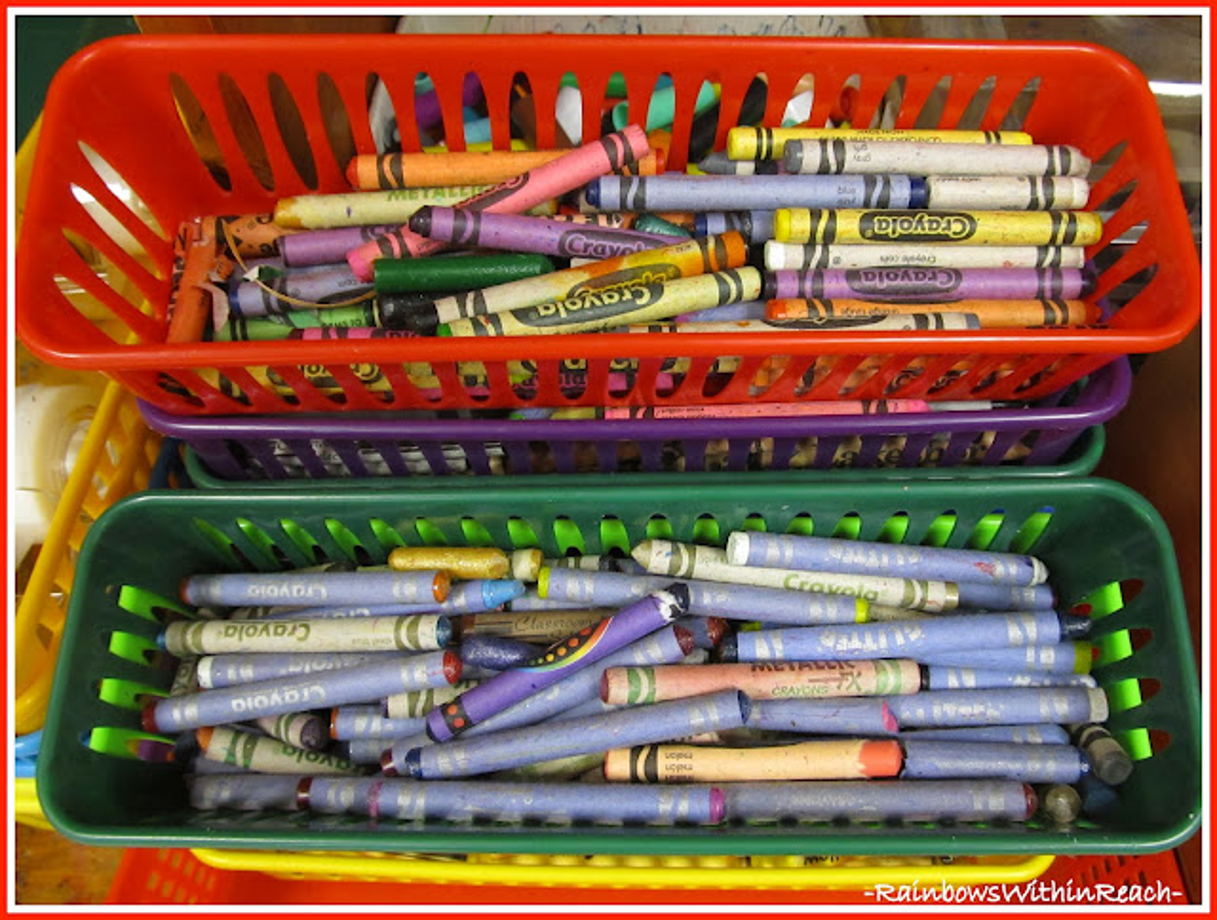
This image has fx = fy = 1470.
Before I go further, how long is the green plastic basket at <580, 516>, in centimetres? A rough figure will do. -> My estimate is 27 centimetres.
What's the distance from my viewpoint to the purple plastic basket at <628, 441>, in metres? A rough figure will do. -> I'd say 0.39 metres.
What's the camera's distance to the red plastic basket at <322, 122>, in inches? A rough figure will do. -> Its depth is about 15 inches.
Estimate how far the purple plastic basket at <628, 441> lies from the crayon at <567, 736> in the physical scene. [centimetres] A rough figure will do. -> 8 centimetres
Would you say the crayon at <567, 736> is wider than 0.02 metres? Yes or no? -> no
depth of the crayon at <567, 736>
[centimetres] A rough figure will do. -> It's about 34 centimetres away.
